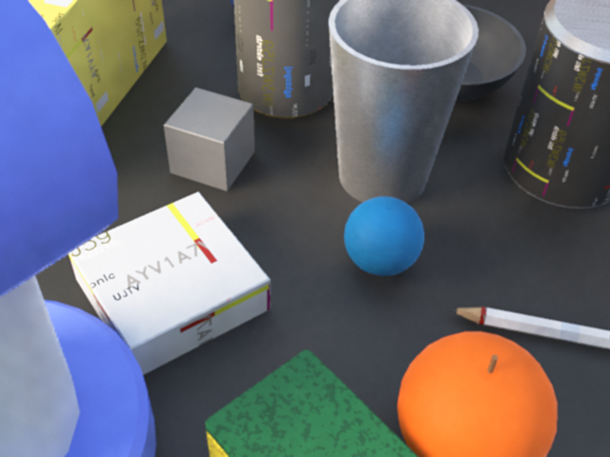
By my estimate, the can seen at [592, 97] is 0.411 metres from the camera.
The distance between the lens and the block seen at [210, 138] is 0.449 metres.
The depth of the cup seen at [392, 97] is 0.399 metres.
The estimated depth of the box seen at [171, 281] from the camera is 0.395 metres.
From the lens, the spot at pixel [325, 90] is about 0.517 metres away.
Comparing the spot at pixel [512, 174] and the spot at pixel [274, 413], the smaller distance from the camera belongs to the spot at pixel [274, 413].
